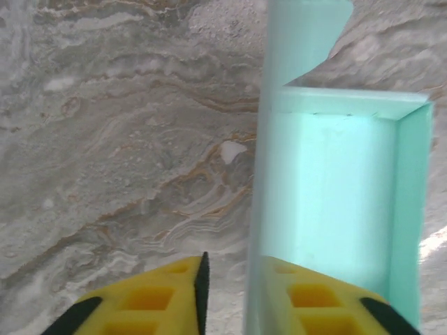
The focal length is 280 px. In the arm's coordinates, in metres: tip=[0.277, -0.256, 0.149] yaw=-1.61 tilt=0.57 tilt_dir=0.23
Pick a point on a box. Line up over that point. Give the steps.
Box: at (328, 195)
Spot straight below the gripper: (257, 227)
Gap right in the image ≈ 0.055 m
Gap up in the image ≈ 0.025 m
Image right, in the arm's axes = (cos(yaw), sin(yaw)) = (cos(-1.61), sin(-1.61)) = (-0.039, -0.999)
Image up, in the arm's axes = (-sin(yaw), cos(yaw)) = (0.999, -0.039)
Move = gap right × image right + gap up × image up = 0.055 × (-0.039, -0.999) + 0.025 × (0.999, -0.039) = (0.023, -0.056) m
Goal = tip + move = (0.277, -0.256) + (0.023, -0.056) = (0.300, -0.312) m
Distance to move = √(0.023² + (-0.056)²) = 0.061 m
Lined up before moving (within 0.02 m)? 0.061 ≥ 0.02, so no
